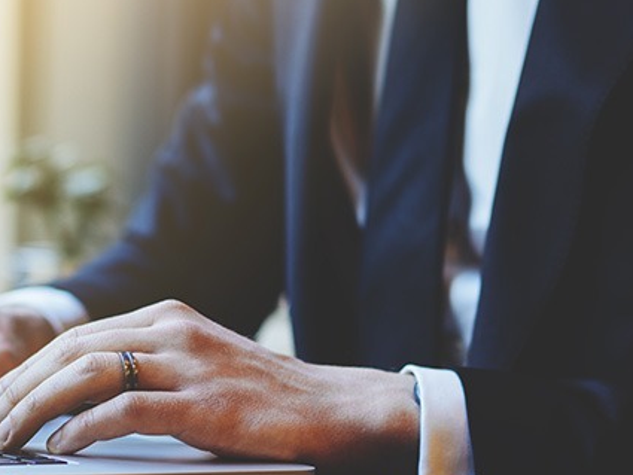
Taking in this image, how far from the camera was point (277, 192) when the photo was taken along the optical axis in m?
1.39

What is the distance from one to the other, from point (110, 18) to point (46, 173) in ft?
1.86

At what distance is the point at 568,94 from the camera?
91 cm

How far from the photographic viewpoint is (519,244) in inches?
36.7

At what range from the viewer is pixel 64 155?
219 cm

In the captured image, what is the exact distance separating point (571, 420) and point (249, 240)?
0.70m

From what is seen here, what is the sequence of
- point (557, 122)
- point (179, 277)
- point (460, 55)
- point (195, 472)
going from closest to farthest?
1. point (195, 472)
2. point (557, 122)
3. point (460, 55)
4. point (179, 277)

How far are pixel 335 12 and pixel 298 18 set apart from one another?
0.05m

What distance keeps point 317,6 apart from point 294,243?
0.80ft

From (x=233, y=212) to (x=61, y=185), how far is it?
623 mm

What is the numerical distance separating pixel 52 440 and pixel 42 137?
1.74 metres

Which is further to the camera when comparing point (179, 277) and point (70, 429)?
point (179, 277)

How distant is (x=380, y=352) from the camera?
1094 millimetres

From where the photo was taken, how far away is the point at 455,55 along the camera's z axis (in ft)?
3.52

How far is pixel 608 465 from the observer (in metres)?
0.70

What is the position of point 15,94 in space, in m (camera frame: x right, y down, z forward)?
(-0.60, -0.29, 2.29)

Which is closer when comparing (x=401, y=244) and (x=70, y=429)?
(x=70, y=429)

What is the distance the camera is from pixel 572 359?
3.07ft

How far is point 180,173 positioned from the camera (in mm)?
1350

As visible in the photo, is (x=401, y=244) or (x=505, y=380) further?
(x=401, y=244)

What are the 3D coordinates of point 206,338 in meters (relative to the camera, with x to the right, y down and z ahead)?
(-0.07, 0.06, 0.71)

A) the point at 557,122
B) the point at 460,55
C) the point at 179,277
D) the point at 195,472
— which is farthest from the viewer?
the point at 179,277

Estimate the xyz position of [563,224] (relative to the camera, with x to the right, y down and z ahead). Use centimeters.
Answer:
(19, -1, 91)
